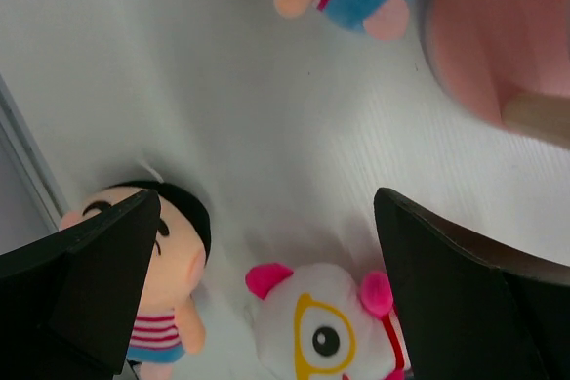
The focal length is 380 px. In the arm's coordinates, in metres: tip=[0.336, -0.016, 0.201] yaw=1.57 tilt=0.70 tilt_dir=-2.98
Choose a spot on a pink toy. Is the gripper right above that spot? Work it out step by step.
Pink toy: at (323, 329)
Spot straight below the gripper: (296, 133)
Offset right in the picture ≈ 0.026 m
Offset up in the picture ≈ -0.136 m
Picture right, in the arm's axes = (cos(yaw), sin(yaw)) = (cos(1.57), sin(1.57)) = (0.001, 1.000)
Picture up, in the arm's axes = (-sin(yaw), cos(yaw)) = (-1.000, 0.001)
Move = offset right × picture right + offset up × picture up = 0.026 × (0.001, 1.000) + (-0.136) × (-1.000, 0.001) = (0.136, 0.026) m
Target = tip + move = (0.336, -0.016) + (0.136, 0.026) = (0.472, 0.010) m
Length of the move = √(0.136² + 0.026²) = 0.138 m
Lined up (within 0.02 m)? 0.138 ≥ 0.02, so no
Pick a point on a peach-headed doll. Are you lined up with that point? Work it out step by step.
Peach-headed doll: at (170, 330)
Spot straight below the gripper: (296, 133)
Offset right in the picture ≈ -0.105 m
Offset up in the picture ≈ -0.169 m
Picture right, in the arm's axes = (cos(yaw), sin(yaw)) = (cos(1.57), sin(1.57)) = (0.001, 1.000)
Picture up, in the arm's axes = (-sin(yaw), cos(yaw)) = (-1.000, 0.001)
Move = offset right × picture right + offset up × picture up = -0.105 × (0.001, 1.000) + (-0.169) × (-1.000, 0.001) = (0.169, -0.105) m
Target = tip + move = (0.336, -0.016) + (0.169, -0.105) = (0.505, -0.121) m
Length of the move = √(0.169² + (-0.105)²) = 0.199 m
Lined up (within 0.02 m)? 0.199 ≥ 0.02, so no
